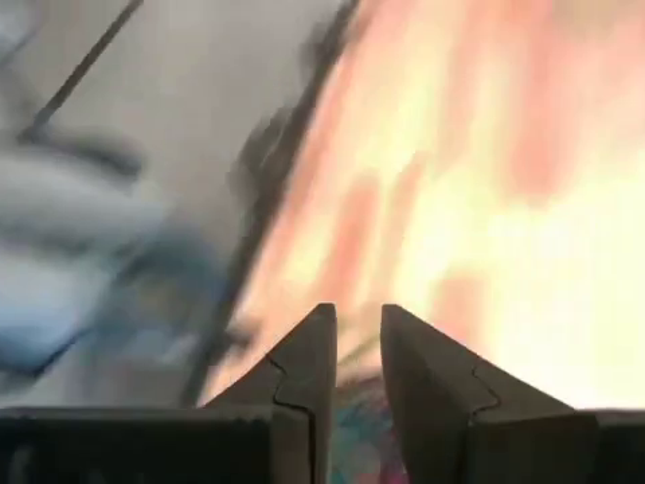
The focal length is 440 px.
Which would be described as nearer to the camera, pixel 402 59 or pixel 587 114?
pixel 587 114

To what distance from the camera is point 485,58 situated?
44.3 centimetres

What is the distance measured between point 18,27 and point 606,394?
0.97m

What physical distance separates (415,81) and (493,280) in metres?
0.22

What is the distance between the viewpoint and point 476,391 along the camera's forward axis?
0.209ft

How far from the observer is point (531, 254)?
1.088ft

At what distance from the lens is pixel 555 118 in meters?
0.39

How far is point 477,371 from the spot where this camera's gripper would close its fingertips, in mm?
42

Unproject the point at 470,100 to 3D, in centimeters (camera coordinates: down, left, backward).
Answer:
(-13.5, -14.1, -41.8)

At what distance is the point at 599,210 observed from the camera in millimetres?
343

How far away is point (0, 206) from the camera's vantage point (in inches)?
27.95

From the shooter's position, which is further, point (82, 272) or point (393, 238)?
point (82, 272)

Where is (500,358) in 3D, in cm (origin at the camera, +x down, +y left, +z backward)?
(7.9, -12.1, -29.7)

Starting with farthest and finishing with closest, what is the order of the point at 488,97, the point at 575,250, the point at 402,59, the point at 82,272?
1. the point at 82,272
2. the point at 402,59
3. the point at 488,97
4. the point at 575,250

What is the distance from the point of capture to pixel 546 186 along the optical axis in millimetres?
360

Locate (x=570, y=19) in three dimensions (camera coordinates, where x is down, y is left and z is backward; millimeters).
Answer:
(-232, -258, -457)

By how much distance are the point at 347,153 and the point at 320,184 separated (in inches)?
1.63

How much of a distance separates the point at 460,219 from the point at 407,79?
171mm

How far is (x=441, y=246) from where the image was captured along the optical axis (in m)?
0.34

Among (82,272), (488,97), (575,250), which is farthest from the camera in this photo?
(82,272)

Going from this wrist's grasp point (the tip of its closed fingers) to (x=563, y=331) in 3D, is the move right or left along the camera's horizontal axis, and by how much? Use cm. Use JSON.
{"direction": "right", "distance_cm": 15.6}

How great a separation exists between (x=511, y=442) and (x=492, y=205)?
1.093ft

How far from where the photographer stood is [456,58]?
449mm

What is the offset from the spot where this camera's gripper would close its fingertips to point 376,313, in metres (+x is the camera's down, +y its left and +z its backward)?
(0.034, -0.031, -0.215)

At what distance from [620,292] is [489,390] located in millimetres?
307

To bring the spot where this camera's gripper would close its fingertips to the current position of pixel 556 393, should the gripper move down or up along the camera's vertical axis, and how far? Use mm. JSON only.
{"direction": "down", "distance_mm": 78}

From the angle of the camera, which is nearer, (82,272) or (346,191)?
(346,191)
